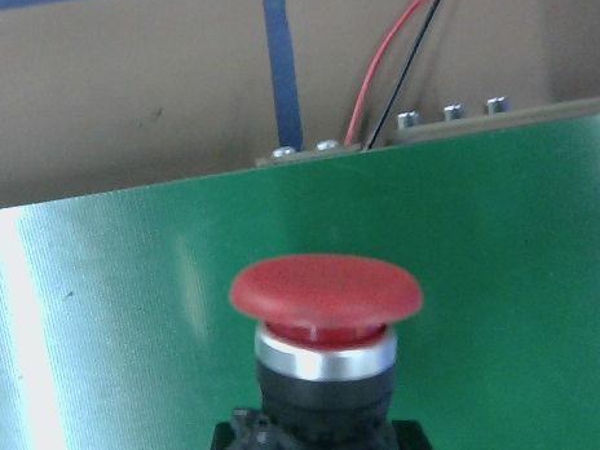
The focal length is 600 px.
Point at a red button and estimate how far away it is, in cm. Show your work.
Position in the image: (325, 300)
Edge pixels: (232, 301), (420, 301)
Apparent size = 420 - 232 = 188 px
Real size: about 4.4 cm
Distance = focal length * real size / apparent size = 600 * 4.4 / 188 = 14.0 cm
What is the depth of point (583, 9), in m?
0.250
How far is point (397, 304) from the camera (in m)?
0.135
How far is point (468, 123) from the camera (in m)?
0.191
